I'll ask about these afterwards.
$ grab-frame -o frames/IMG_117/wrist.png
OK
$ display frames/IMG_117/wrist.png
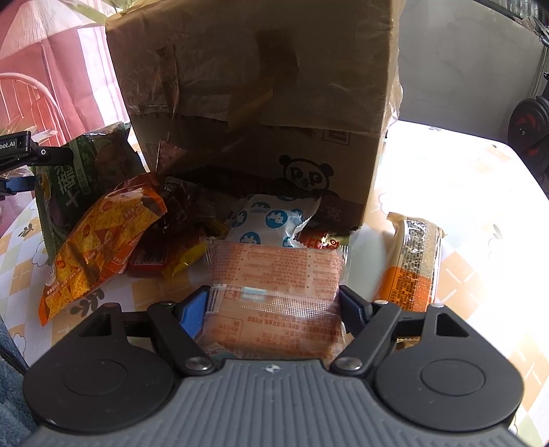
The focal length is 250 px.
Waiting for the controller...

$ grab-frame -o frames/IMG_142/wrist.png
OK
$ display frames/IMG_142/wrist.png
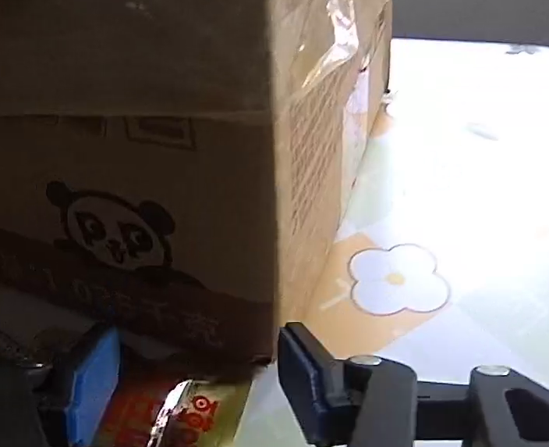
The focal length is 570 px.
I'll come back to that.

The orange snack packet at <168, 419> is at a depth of 16.6 cm.
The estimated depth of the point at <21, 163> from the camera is 17.0 cm.
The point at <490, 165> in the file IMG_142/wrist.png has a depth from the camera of 28.2 cm.
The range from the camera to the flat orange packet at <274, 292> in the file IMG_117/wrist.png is 12.6 cm.
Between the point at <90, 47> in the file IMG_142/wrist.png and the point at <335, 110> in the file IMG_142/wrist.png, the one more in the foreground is the point at <90, 47> in the file IMG_142/wrist.png.
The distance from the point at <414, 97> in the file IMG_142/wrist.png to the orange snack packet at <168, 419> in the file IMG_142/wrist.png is 25.1 cm.
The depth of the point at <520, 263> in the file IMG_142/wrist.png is 22.6 cm.
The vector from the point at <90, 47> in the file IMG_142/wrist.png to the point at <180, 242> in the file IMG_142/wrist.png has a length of 6.2 cm.
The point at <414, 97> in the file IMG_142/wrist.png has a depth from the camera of 34.2 cm.
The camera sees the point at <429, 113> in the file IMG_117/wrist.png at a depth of 125.9 cm.
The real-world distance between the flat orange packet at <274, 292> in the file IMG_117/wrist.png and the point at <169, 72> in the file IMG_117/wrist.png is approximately 20.7 cm.
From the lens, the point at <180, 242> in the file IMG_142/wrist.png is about 16.6 cm away.
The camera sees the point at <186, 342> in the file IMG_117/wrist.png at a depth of 6.5 cm.
